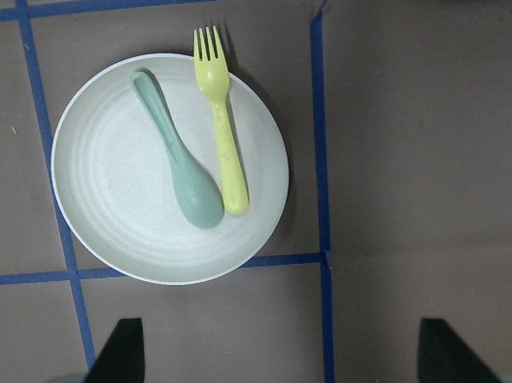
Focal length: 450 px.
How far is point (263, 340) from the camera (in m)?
0.457
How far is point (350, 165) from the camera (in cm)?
40.9
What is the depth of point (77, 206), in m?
0.406
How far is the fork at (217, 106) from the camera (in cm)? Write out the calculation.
True size ≈ 16.2 cm
Edges: (205, 28), (234, 214)
Apparent size = sqrt((234 - 205)^2 + (214 - 28)^2) = 188 px
Depth = focal length * true size / apparent size = 450 * 16.2 / 188 = 38.8 cm
